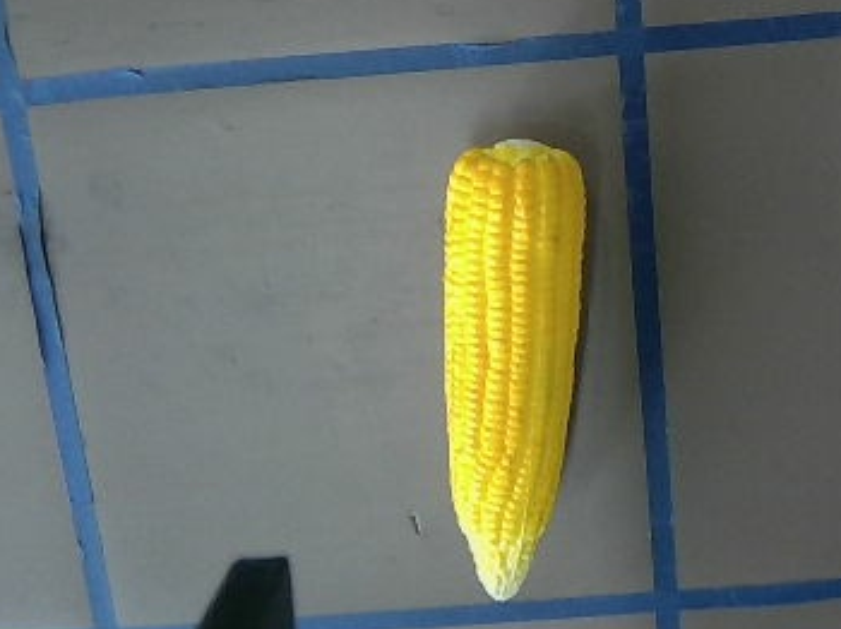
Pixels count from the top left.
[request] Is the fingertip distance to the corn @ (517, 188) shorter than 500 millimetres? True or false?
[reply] True.
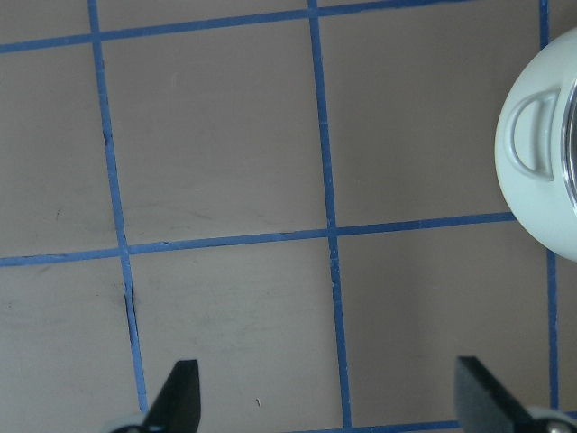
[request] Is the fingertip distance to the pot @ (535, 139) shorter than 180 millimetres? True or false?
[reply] False.
